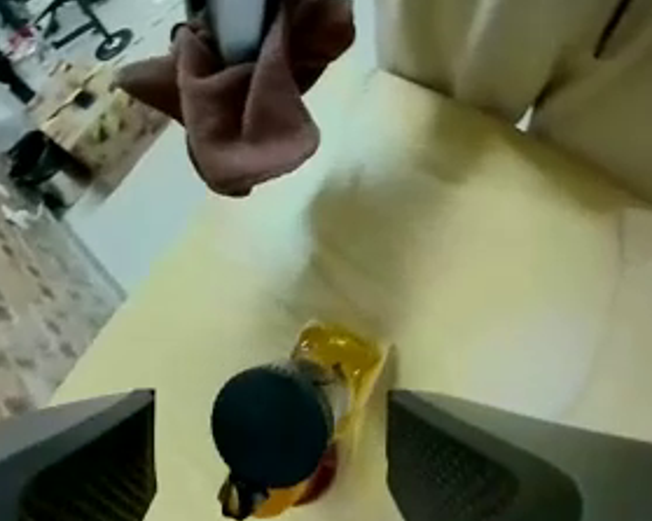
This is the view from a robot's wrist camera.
[request] Depth of point (87, 101) from the viewer? Answer in inches.
[reply] about 44.9 inches
[request] Could you estimate how far point (482, 204) is from the camera? Answer in inches.
[reply] about 12.5 inches
[request] What's the camera depth reading for the pale yellow desk at (566, 318)? Answer in inches.
[reply] about 10.9 inches
[request] At what distance from the camera does the cloth at (251, 96) appear? Answer in inches.
[reply] about 6.1 inches
[request] So which is further, point (61, 197) or point (96, 332)?
[reply] point (61, 197)
